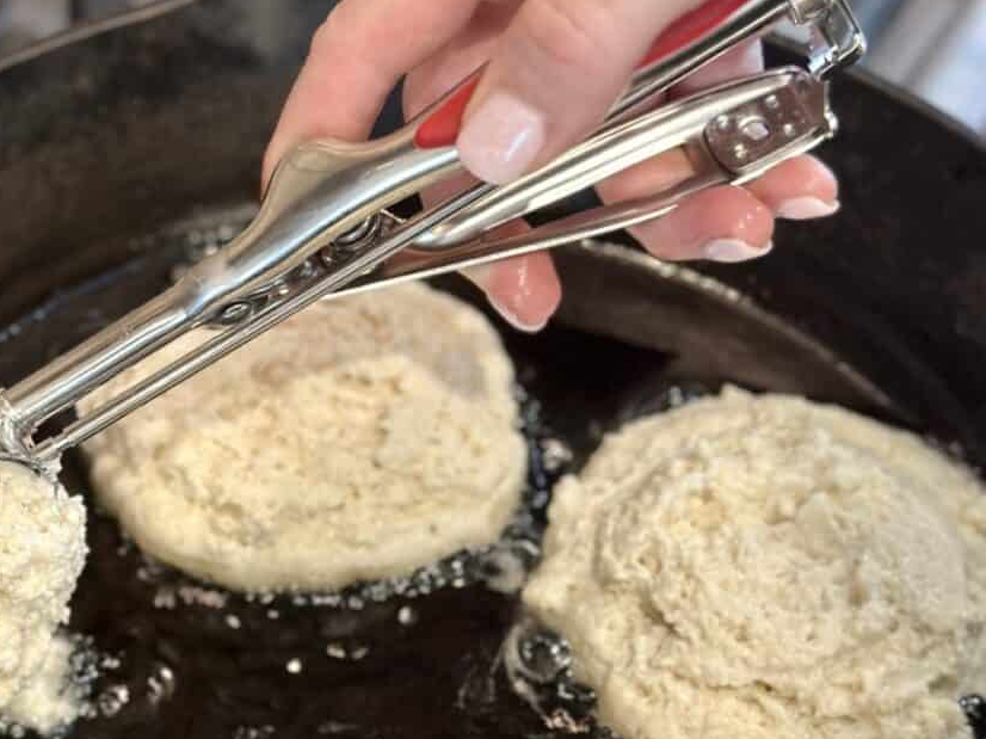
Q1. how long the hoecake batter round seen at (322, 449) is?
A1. About 8.5 cm

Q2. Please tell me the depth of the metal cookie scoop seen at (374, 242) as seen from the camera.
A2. About 35.1 cm

